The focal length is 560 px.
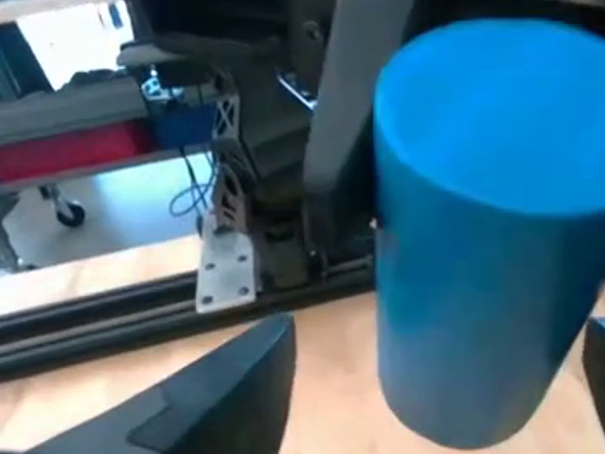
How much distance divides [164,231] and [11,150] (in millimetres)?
616

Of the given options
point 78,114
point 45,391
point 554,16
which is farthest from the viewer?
point 78,114

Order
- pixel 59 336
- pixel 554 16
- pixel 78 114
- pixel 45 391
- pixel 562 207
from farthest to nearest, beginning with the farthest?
pixel 78 114
pixel 59 336
pixel 45 391
pixel 554 16
pixel 562 207

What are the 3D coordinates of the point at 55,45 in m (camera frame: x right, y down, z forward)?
(-1.072, -0.798, 2.688)

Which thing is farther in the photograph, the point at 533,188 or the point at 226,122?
the point at 226,122

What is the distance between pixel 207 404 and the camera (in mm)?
71

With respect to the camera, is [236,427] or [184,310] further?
[184,310]

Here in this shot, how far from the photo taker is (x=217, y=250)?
1.741 feet

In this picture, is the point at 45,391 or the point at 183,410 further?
the point at 45,391

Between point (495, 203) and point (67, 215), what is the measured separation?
9.325 ft

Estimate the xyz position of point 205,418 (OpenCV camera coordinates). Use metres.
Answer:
(-0.012, 0.023, 0.069)

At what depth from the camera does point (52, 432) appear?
1.377 feet

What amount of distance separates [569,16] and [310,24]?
5.7cm

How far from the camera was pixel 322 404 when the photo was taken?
0.382 metres

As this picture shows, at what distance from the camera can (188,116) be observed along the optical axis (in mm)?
2012

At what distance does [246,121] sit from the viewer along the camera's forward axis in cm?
41.0

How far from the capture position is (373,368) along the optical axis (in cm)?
40.0

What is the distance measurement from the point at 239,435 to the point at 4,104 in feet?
7.197

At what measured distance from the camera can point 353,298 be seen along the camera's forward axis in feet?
1.568

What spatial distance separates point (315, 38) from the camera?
0.125m

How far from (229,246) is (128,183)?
2.604 m

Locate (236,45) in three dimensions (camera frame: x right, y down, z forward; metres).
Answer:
(-0.016, -0.046, 0.148)

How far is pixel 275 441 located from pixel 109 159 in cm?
214.4
